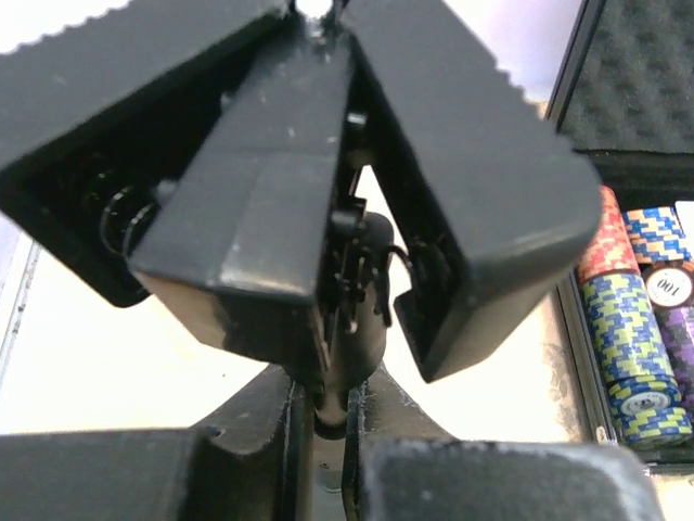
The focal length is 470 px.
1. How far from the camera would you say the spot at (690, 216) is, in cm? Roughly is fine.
34 cm
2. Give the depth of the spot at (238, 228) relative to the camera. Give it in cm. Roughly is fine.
5 cm
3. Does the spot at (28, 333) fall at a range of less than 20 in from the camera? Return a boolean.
true
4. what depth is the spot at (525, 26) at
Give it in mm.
390 mm
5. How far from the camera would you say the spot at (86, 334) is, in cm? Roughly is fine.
31 cm
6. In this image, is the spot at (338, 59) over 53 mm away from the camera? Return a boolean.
true
